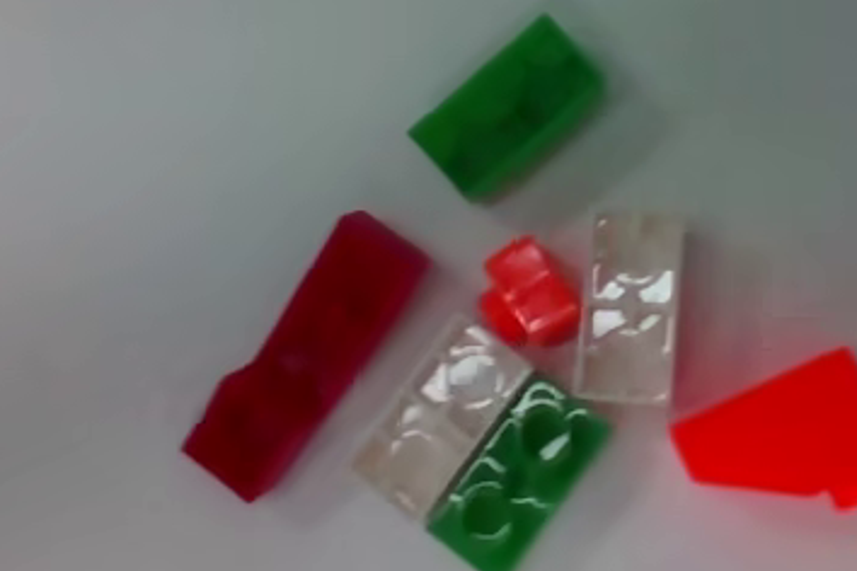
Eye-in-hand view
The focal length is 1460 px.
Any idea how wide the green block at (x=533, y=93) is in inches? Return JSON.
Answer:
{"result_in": 0.8}
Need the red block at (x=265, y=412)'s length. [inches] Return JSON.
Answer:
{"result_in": 2.0}
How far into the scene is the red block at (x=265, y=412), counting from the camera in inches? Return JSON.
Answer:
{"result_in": 9.7}
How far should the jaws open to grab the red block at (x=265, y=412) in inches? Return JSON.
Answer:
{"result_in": 0.6}
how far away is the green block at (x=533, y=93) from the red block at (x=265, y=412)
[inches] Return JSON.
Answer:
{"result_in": 2.8}
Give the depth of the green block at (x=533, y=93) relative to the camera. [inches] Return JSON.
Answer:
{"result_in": 10.0}
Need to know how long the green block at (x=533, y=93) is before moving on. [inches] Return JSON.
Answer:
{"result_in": 1.3}
